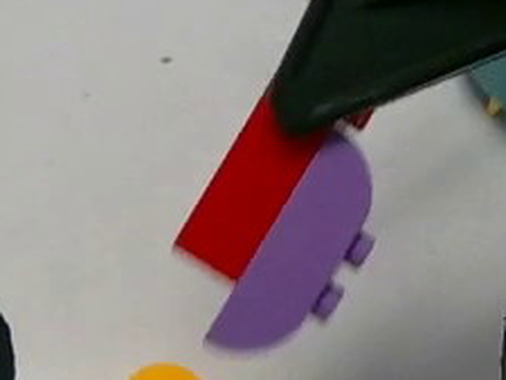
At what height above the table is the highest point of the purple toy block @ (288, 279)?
229 mm
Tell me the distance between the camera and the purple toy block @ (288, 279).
218 mm
